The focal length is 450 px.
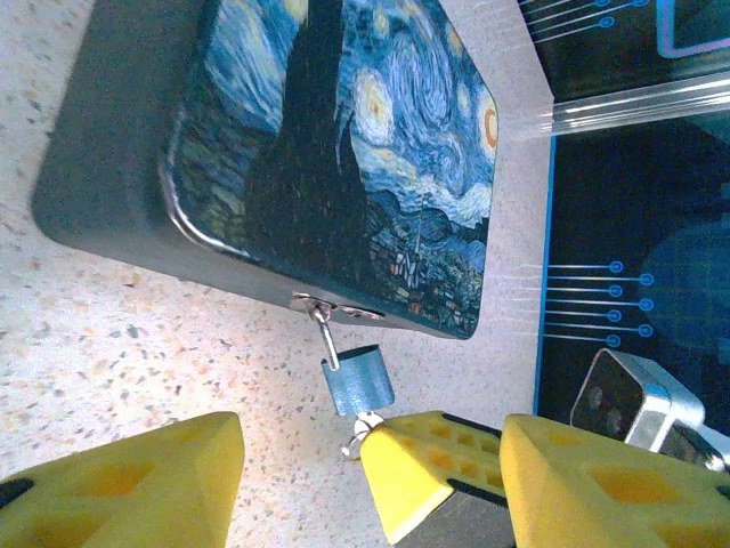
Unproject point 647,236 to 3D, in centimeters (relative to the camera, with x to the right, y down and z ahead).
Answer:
(41.4, -5.4, 64.6)

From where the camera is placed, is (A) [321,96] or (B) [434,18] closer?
(A) [321,96]

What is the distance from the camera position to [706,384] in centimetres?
56.6

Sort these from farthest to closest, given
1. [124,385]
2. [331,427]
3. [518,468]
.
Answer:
[331,427]
[124,385]
[518,468]

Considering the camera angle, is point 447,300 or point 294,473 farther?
point 294,473

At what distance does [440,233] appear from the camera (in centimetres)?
18.2

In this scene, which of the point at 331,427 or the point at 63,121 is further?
the point at 331,427

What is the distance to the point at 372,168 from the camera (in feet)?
0.459

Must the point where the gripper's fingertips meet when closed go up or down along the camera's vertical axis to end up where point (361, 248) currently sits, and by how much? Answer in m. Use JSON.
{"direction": "up", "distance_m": 0.042}

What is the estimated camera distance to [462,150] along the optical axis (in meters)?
0.199

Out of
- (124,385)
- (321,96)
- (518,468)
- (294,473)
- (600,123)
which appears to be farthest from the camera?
(600,123)

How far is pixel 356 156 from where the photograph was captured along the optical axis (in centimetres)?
13.3

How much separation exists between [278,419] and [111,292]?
100mm

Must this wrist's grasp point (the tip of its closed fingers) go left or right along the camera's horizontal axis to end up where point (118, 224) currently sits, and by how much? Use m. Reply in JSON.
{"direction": "left", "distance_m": 0.059}

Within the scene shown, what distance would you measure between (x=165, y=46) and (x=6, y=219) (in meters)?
0.074

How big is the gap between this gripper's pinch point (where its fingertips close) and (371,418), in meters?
0.100

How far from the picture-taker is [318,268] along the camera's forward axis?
120mm

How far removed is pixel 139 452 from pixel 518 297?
52.3 centimetres

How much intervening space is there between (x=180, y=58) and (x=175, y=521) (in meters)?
0.083

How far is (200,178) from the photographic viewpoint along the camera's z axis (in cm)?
8.9

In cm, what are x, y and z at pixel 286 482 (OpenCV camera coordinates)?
(-3.8, 10.2, 21.6)

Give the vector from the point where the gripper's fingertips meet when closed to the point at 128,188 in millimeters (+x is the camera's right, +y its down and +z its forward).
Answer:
(-53, -53, 3)

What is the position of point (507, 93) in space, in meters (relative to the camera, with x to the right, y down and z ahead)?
(0.161, -0.204, 0.500)

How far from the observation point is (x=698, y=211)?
0.618 metres

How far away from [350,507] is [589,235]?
59.4 centimetres

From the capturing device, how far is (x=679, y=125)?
2.160 ft

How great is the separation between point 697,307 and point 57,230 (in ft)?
2.339
